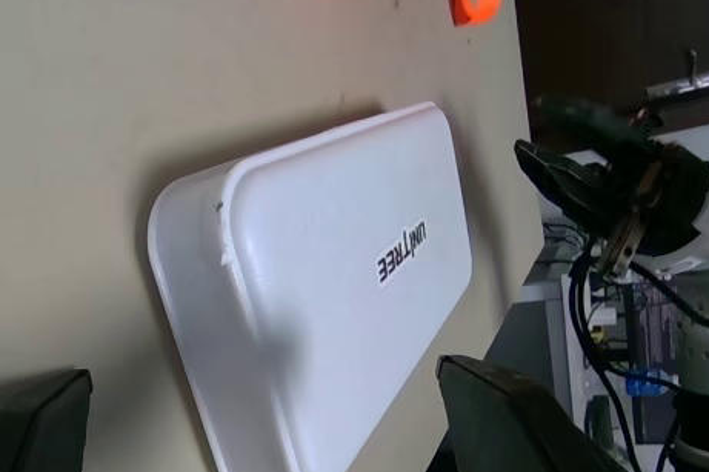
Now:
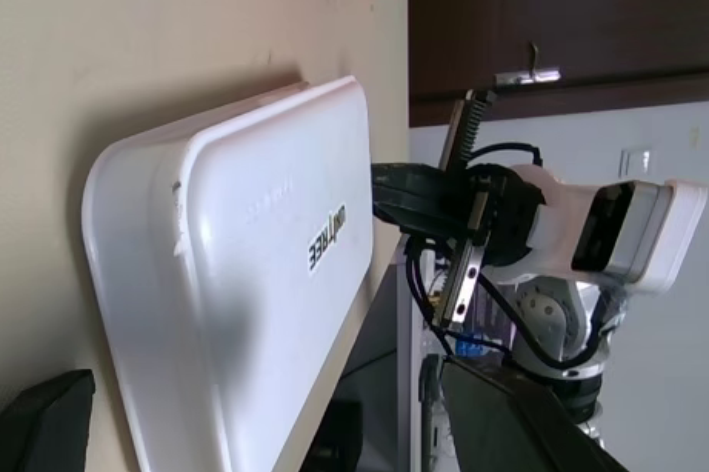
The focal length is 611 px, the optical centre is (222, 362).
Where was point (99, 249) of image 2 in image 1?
[164, 271]
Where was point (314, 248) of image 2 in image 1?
[384, 261]
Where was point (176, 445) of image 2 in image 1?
[246, 445]
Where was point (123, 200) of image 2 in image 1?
[179, 226]
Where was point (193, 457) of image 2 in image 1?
[262, 456]
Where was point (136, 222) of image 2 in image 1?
[190, 242]
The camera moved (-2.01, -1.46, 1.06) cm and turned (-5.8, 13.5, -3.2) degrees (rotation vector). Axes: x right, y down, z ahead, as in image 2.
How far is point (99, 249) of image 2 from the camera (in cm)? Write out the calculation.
In image 1: (164, 271)
Lens distortion: small
Corrected for the turn = (164, 271) rotated by (5.8, -13.5, 3.2) degrees = (17, 192)
Shift in x = 17 - 99 = -82 px
Pixels from centre = 17 - 222 = -205 px
Depth = (focal length * move right - pixels from centre * move ahead) / shift = (611 * (-2.01) - (-205) * 1.06) / (-82) = (-1228.11 - (-217.3)) / (-82) = -1010.81 / (-82) = 12.3 cm
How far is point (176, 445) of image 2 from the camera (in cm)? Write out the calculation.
In image 1: (246, 445)
Lens distortion: small
Corrected for the turn = (246, 445) rotated by (5.8, -13.5, 3.2) degrees = (98, 381)
Shift in x = 98 - 176 = -78 px
Pixels from centre = 98 - 222 = -124 px
Depth = (focal length * move right - pixels from centre * move ahead) / shift = (611 * (-2.01) - (-124) * 1.06) / (-78) = (-1228.11 - (-131.44)) / (-78) = -1096.67 / (-78) = 14.1 cm
